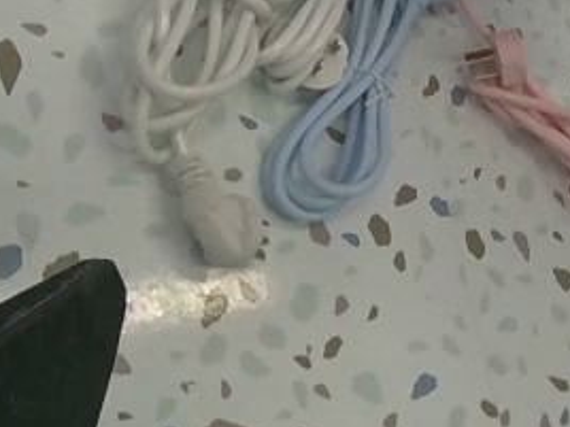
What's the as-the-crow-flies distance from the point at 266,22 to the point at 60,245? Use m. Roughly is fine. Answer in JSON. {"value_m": 0.15}
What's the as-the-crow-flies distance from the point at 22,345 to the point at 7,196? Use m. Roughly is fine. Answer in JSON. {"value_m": 0.28}
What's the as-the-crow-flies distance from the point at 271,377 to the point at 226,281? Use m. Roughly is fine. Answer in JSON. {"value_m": 0.05}
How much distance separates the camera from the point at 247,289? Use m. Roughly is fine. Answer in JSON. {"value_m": 0.42}
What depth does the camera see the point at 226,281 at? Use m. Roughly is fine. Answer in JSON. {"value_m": 0.42}
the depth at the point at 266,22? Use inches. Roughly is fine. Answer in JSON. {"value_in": 17}
